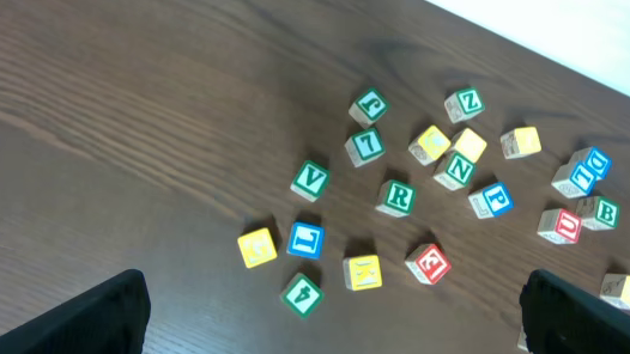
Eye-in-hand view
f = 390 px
**Which of the yellow-faced cube at <359, 267> or the yellow cube at <255, 243> could be slid right, as the camera sees it, without getting any closer to the other?
1: the yellow cube
2: the yellow-faced cube**
2

**If I tell someone standing where the camera is to look right of the yellow cube at <255, 243> to find the yellow-faced cube at <359, 267>, is that correct advice?
1: no
2: yes**
2

